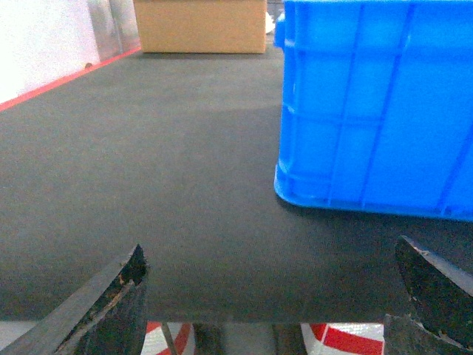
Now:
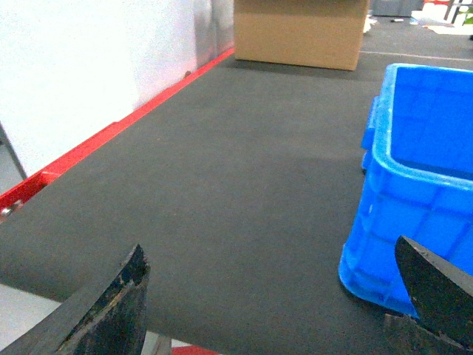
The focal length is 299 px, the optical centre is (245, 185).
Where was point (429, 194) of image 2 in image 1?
[350, 26]
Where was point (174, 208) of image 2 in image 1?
[68, 167]
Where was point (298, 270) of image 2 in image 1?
[228, 197]
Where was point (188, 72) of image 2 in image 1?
[89, 64]
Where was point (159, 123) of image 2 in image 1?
[51, 101]
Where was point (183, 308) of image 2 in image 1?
[80, 259]
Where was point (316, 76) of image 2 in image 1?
[228, 58]
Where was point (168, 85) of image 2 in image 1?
[65, 74]
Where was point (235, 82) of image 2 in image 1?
[143, 66]
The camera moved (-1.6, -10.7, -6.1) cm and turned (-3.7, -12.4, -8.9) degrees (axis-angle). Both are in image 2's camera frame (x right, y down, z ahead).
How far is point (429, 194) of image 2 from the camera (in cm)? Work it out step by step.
Match in image 1: (350, 26)
Lens distortion: small
Corrected for the turn = (350, 26) rotated by (3.7, 12.4, 8.9) degrees = (466, 6)
Shift in y = 6 - 194 = -188 px
Pixels from centre = 6 - 185 = -179 px
Depth = (focal length · move down - pixels from centre · move ahead) / shift = (299 · (-10.7) - (-179) · (-6.1)) / (-188) = (-3199.3 - 1091.9) / (-188) = -4291.2 / (-188) = 22.8 cm
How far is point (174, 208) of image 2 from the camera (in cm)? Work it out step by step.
Match in image 1: (68, 167)
Lens distortion: small
Corrected for the turn = (68, 167) rotated by (3.7, 12.4, 8.9) degrees = (151, 130)
Shift in y = 130 - 208 = -78 px
Pixels from centre = 130 - 185 = -55 px
Depth = (focal length · move down - pixels from centre · move ahead) / shift = (299 · (-10.7) - (-55) · (-6.1)) / (-78) = (-3199.3 - 335.5) / (-78) = -3534.8 / (-78) = 45.3 cm
